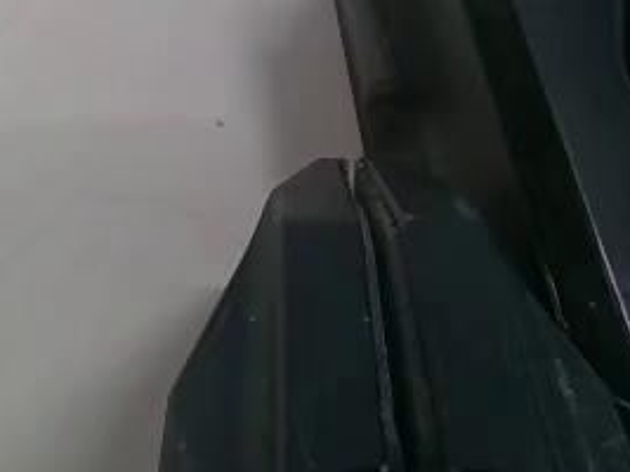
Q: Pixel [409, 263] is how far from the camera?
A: 7.2cm, roughly.
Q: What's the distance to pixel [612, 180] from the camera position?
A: It's roughly 9.5cm from the lens.
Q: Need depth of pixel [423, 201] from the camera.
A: That's 8.1cm.
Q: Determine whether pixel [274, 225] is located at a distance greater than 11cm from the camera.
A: no
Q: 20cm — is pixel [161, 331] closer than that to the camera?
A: yes
